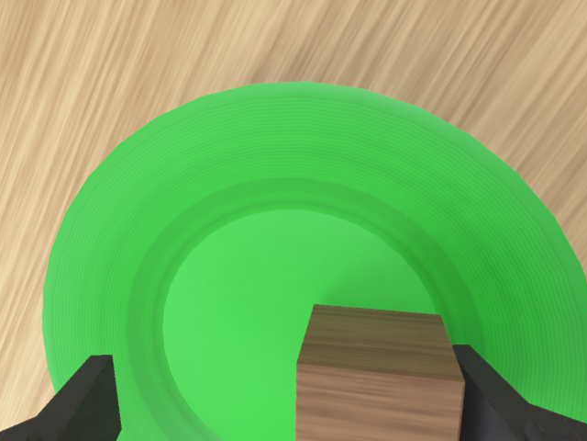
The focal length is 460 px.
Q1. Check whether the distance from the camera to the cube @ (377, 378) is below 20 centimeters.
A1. Yep.

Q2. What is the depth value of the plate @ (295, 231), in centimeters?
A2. Approx. 12.3 centimeters.

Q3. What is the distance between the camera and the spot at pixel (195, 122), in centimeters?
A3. Approx. 10.9 centimeters.

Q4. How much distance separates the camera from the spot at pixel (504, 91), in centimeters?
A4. Approx. 11.2 centimeters.

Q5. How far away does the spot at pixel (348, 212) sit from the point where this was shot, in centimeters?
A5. Approx. 11.8 centimeters.

